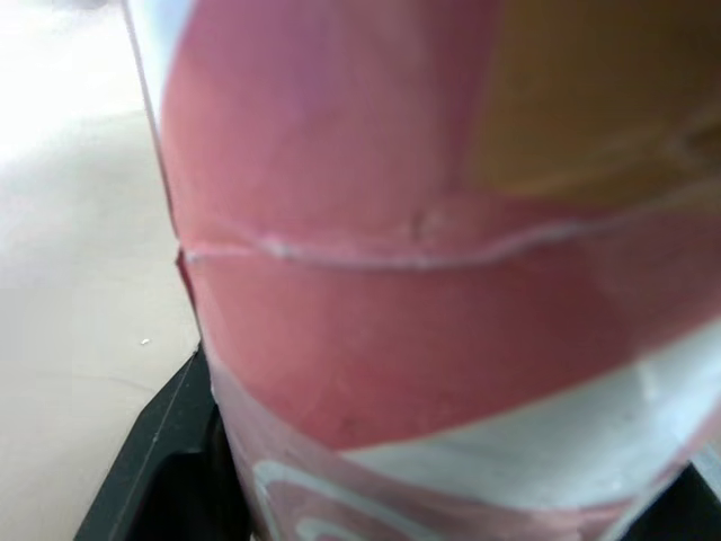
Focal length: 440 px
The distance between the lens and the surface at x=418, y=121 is 6.3 cm.
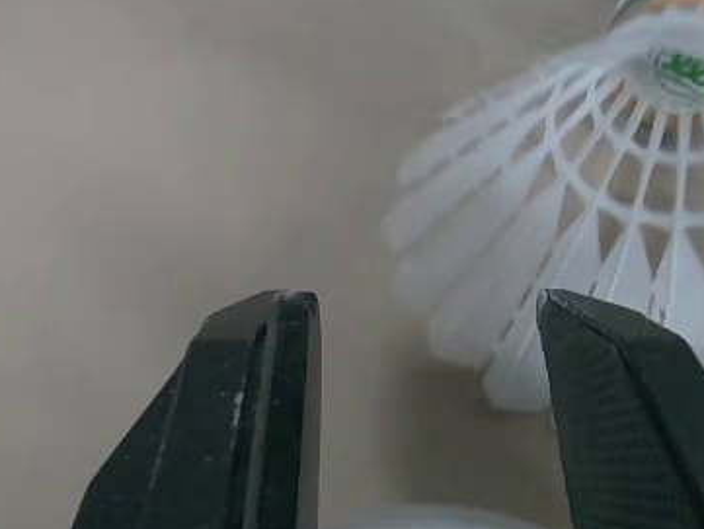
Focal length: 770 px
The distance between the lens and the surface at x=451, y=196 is 13.7 cm.
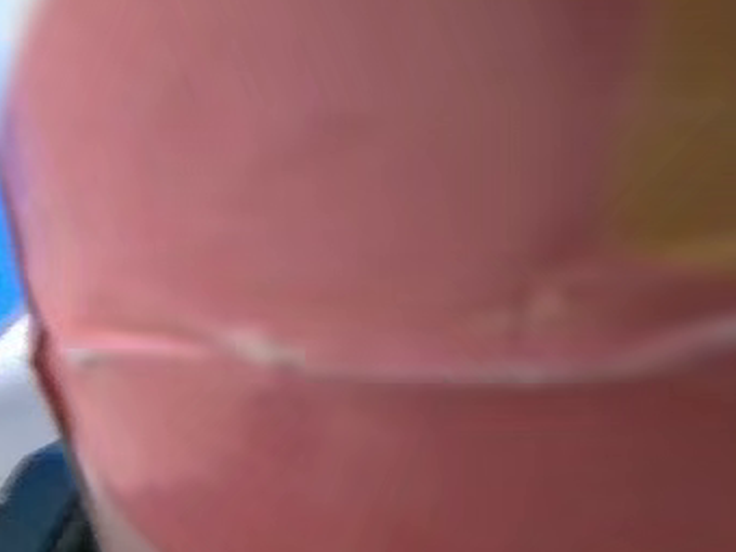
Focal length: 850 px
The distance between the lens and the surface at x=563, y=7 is 4.2 cm.
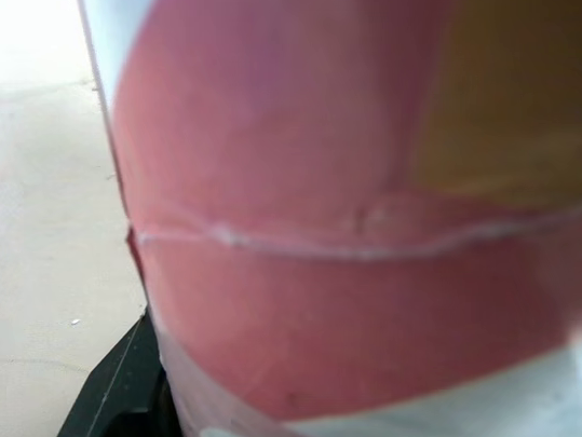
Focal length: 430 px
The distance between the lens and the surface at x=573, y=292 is 6.9 cm.
